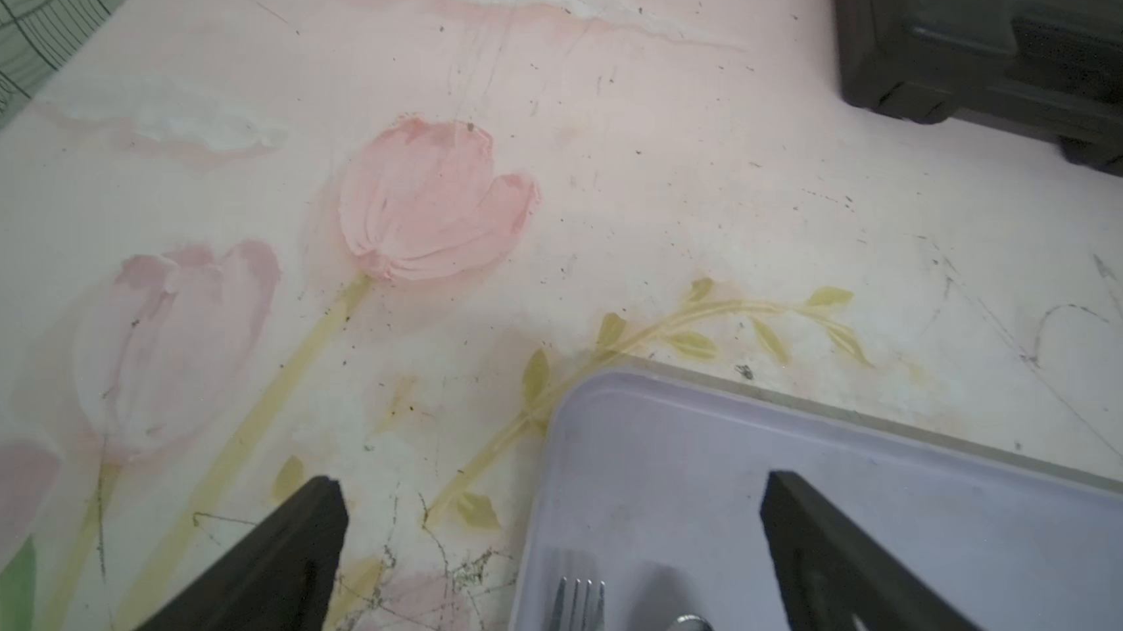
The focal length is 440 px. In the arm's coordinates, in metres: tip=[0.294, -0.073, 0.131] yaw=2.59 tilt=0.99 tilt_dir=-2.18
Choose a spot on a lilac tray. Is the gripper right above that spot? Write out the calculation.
Lilac tray: at (1058, 561)
Where the gripper would land: (534, 510)
Error right in the image ≈ 0.239 m
Error up in the image ≈ -0.021 m
Image right, in the arm's axes = (cos(yaw), sin(yaw)) = (cos(2.59), sin(2.59)) = (-0.852, 0.524)
Image up, in the arm's axes = (-sin(yaw), cos(yaw)) = (-0.524, -0.852)
Move = error right · image right + error up · image up = 0.239 · (-0.852, 0.524) + (-0.021) · (-0.524, -0.852) = (-0.193, 0.143) m
Goal = tip + move = (0.294, -0.073) + (-0.193, 0.143) = (0.101, 0.070) m
Length of the move = √((-0.193)² + 0.143²) = 0.240 m
Lined up (within 0.02 m)? 0.240 ≥ 0.02, so no
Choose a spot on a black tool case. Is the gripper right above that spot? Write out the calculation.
Black tool case: at (1015, 10)
Where the gripper would land: (534, 510)
Error right in the image ≈ 0.289 m
Error up in the image ≈ 0.250 m
Image right, in the arm's axes = (cos(yaw), sin(yaw)) = (cos(2.59), sin(2.59)) = (-0.852, 0.524)
Image up, in the arm's axes = (-sin(yaw), cos(yaw)) = (-0.524, -0.852)
Move = error right · image right + error up · image up = 0.289 · (-0.852, 0.524) + 0.250 · (-0.524, -0.852) = (-0.377, -0.062) m
Goal = tip + move = (0.294, -0.073) + (-0.377, -0.062) = (-0.083, -0.135) m
Length of the move = √((-0.377)² + (-0.062)²) = 0.382 m
Lined up (within 0.02 m)? 0.382 ≥ 0.02, so no
